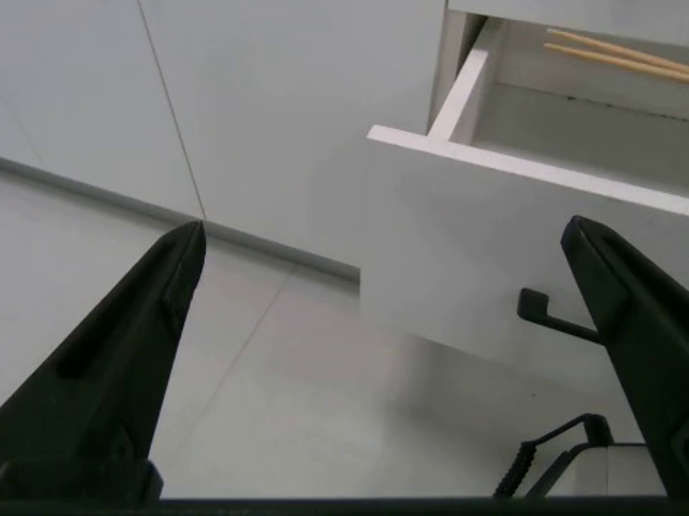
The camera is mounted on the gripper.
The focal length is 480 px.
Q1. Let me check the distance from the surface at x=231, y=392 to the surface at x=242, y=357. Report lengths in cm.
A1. I get 6.1 cm.

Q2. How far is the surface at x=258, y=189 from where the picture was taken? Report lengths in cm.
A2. The depth is 74.4 cm.

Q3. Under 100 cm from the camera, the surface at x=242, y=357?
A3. Yes.

